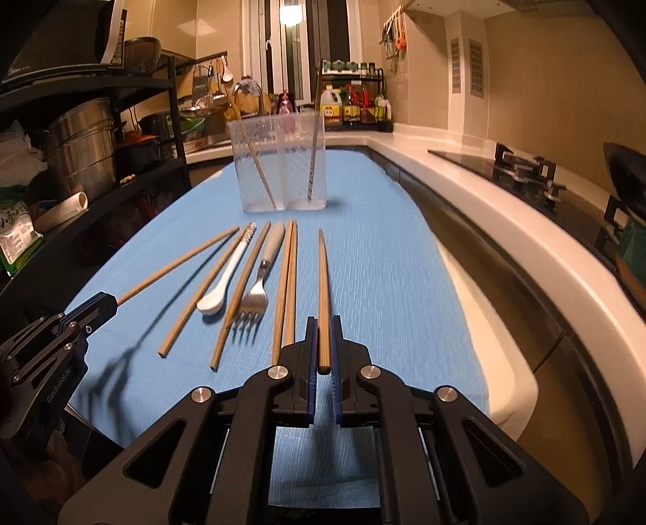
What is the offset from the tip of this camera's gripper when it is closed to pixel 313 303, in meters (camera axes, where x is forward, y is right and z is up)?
(0.082, -0.009, 0.003)

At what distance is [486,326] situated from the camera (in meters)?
0.172

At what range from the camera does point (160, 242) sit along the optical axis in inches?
13.05

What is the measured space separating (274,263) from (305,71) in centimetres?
160.8

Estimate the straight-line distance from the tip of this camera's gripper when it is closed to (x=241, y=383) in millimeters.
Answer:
73

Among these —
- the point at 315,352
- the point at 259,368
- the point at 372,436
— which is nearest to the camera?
the point at 315,352

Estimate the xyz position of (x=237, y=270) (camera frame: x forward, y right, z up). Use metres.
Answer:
(0.255, -0.092, -0.007)

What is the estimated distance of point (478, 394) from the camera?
4.86 inches

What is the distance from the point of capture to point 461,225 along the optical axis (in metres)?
0.380

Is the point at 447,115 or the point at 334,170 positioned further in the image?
the point at 447,115

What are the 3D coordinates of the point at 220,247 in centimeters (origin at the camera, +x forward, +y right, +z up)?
(30.3, -13.4, 2.2)

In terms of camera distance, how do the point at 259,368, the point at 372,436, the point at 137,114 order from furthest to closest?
the point at 137,114, the point at 259,368, the point at 372,436

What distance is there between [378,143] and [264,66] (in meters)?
1.176

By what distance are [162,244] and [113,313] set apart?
0.701 ft

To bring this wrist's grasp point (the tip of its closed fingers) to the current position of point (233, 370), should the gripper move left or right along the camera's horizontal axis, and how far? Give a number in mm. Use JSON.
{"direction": "left", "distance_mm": 64}

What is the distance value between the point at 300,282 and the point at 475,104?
116.4 cm

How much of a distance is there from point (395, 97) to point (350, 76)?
31.4cm

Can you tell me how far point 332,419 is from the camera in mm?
126

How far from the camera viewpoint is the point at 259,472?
4.0cm

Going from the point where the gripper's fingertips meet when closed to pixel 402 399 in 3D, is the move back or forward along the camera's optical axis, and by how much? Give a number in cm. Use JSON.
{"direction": "back", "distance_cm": 6.5}

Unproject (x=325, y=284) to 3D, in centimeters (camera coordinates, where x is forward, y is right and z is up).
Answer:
(21.9, 0.2, -1.7)

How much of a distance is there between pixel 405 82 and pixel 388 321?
3.932 ft

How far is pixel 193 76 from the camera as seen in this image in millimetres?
1103

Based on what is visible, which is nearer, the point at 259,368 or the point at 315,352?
the point at 315,352

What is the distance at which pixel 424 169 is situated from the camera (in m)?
0.440

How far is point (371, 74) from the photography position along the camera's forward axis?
112.7 centimetres

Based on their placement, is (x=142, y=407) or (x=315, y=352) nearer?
(x=315, y=352)
